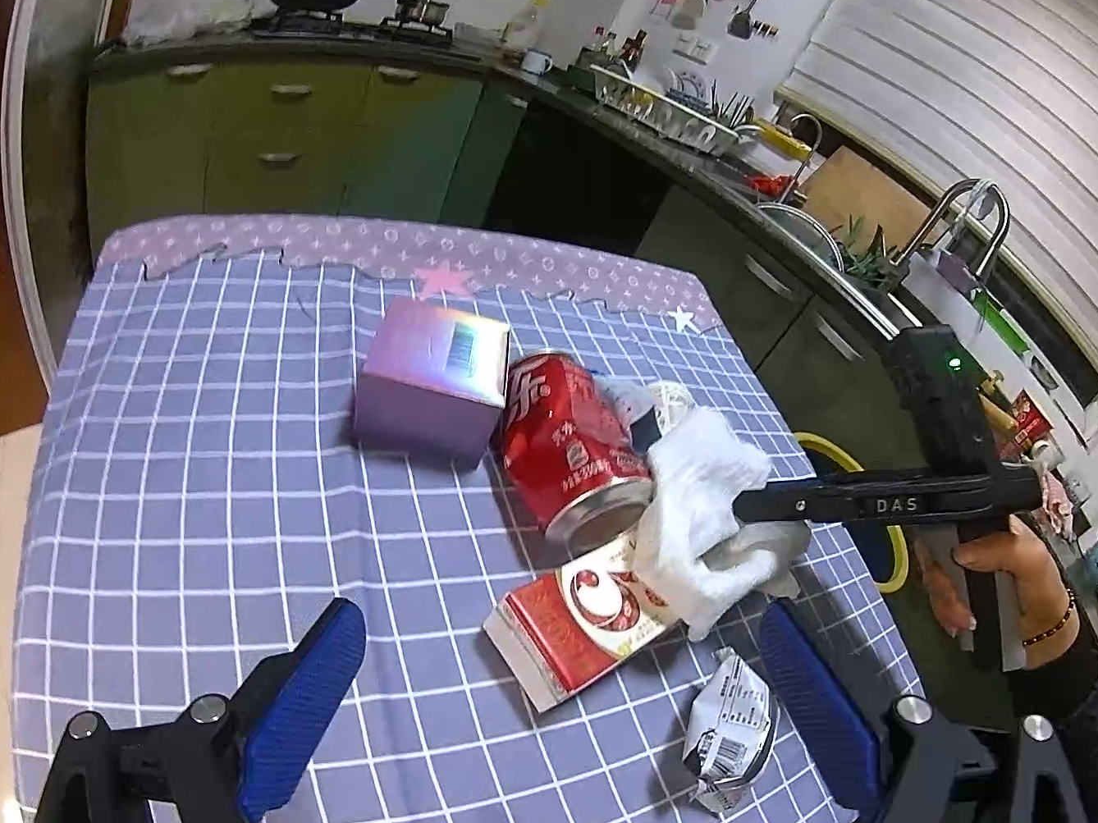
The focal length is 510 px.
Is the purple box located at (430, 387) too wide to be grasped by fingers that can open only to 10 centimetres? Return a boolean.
false
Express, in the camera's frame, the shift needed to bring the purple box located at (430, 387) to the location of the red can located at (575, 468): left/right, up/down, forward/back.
7.4 centimetres to the right, then 4.1 centimetres down, then 0.4 centimetres back
